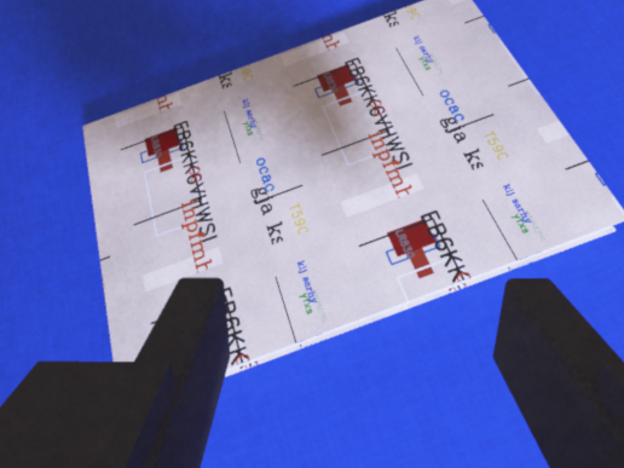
sensor-to-surface at 357,194 distance - 19.8 centimetres.
the book at pixel 338,183 distance to camera - 20.1 centimetres.
the book at pixel 338,183 distance from the surface at 421,203 - 3.6 centimetres.
measured depth of the surface at 114,313 - 19.4 centimetres.
distant one of the surface at 61,120, the surface at 526,241 - The surface at 61,120.
deeper of the surface at 35,318 and the surface at 460,263 - The surface at 35,318.
